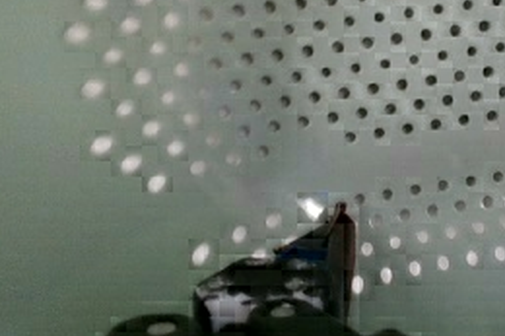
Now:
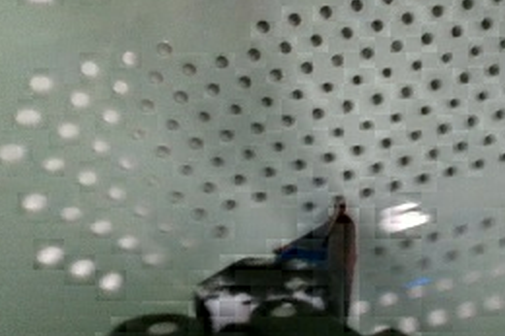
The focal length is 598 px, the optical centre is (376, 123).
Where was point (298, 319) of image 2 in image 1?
on the gripper
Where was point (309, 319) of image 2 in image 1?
on the gripper
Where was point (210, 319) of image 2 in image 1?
on the gripper
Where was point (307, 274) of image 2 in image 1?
on the gripper
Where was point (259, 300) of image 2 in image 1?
on the gripper
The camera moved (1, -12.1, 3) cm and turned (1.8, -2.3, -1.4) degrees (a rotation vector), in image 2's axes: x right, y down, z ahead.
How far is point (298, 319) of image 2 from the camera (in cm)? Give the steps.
In image 1: it moves with the camera, so can't triangulate
Estimated depth ~ 10.0 cm
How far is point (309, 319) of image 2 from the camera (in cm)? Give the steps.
In image 1: it moves with the camera, so can't triangulate
Estimated depth ~ 10.0 cm
